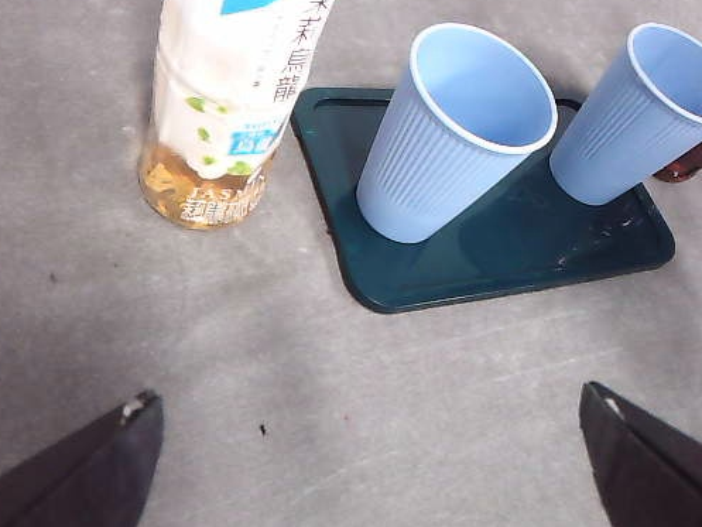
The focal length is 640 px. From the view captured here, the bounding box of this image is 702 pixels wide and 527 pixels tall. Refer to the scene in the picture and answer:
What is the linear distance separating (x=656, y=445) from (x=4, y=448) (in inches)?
10.29

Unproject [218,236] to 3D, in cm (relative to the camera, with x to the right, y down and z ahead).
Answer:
(-7.2, -1.5, 35.2)

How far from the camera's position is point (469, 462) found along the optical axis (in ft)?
1.107

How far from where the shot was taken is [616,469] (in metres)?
0.105

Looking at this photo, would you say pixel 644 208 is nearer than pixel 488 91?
No

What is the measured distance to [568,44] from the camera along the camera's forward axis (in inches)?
22.29

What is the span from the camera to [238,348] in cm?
32.5

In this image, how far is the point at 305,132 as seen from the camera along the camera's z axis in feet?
1.322

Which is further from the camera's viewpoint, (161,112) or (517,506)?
(517,506)

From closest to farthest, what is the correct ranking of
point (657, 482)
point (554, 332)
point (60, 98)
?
1. point (657, 482)
2. point (60, 98)
3. point (554, 332)

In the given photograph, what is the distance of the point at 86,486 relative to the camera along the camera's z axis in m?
0.097

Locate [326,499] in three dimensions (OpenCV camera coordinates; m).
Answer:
(-0.011, 0.111, 0.304)

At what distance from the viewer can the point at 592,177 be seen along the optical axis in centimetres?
44.0

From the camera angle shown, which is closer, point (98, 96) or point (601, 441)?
point (601, 441)

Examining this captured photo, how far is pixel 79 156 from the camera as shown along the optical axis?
0.347 m

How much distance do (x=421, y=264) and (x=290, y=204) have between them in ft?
0.283

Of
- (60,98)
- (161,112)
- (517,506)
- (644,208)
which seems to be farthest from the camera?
(644,208)

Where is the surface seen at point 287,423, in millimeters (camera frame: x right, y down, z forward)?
(-31, 78, 315)

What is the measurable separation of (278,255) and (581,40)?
385 millimetres

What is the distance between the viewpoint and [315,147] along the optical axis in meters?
0.401

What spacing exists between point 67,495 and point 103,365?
22.0 centimetres

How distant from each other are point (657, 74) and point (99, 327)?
381mm

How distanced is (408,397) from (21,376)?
18.4 cm
